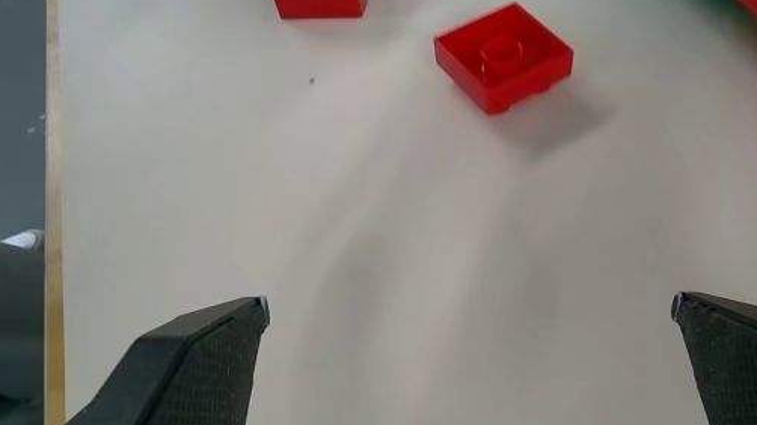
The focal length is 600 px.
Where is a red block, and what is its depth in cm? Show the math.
Location: (502, 56)
Opposite edges: (456, 81), (553, 33)
Size in pixels = √((553 − 456)² + (81 − 33)²) = 108 px
Real size ≈ 3.3 cm
Depth = focal length × real size / size in pixels = 600 × 3.3 / 108 = 18.3 cm
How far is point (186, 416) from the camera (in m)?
0.07
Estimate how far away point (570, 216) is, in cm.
16.4
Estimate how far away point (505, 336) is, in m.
0.15
